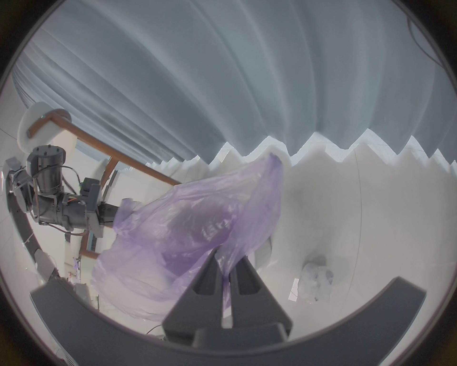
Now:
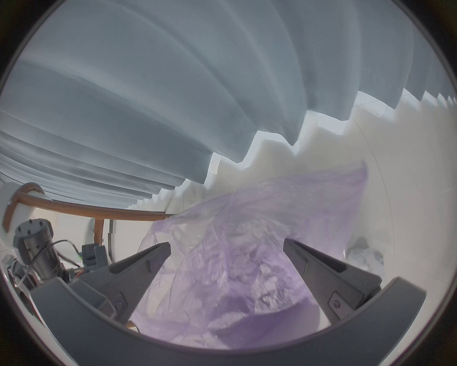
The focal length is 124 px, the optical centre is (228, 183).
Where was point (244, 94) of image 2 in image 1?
[263, 102]
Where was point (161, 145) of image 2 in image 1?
[187, 120]
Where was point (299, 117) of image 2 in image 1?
[303, 134]
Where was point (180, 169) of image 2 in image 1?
[195, 145]
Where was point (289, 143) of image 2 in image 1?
[289, 153]
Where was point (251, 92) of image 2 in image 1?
[268, 102]
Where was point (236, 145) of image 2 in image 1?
[245, 141]
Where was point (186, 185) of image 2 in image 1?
[194, 161]
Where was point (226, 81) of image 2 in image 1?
[251, 88]
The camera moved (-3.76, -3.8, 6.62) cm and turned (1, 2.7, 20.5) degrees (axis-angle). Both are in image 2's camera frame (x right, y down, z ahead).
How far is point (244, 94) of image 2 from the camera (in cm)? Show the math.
Same point in image 1: (263, 102)
Lens distortion: too large to triangulate
Depth by eye ≈ 23.7 cm
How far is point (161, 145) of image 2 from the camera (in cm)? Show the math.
Same point in image 1: (187, 120)
Lens distortion: too large to triangulate
Depth by eye ≈ 34.0 cm
